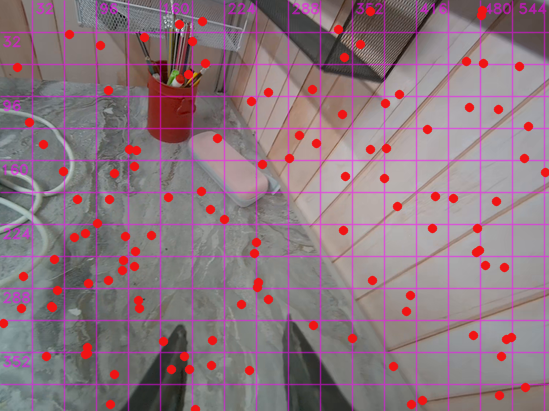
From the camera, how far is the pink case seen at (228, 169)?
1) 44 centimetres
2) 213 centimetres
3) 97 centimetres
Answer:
1
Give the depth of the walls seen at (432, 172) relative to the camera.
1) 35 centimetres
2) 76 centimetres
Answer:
1
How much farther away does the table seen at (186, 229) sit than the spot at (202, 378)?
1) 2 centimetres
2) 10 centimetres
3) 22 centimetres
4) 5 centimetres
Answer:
2
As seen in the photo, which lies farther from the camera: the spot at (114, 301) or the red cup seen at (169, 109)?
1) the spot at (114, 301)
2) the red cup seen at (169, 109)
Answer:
2
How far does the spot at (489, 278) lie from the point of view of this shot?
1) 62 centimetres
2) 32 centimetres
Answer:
2
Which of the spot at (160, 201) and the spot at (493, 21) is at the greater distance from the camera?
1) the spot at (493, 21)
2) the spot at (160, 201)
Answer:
2
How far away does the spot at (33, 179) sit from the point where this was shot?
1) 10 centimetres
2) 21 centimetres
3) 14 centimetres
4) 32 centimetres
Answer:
4
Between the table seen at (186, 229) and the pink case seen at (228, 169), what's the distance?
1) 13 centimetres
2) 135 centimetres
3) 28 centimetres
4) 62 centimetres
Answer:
1
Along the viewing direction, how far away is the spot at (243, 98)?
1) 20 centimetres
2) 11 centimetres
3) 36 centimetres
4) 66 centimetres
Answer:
4
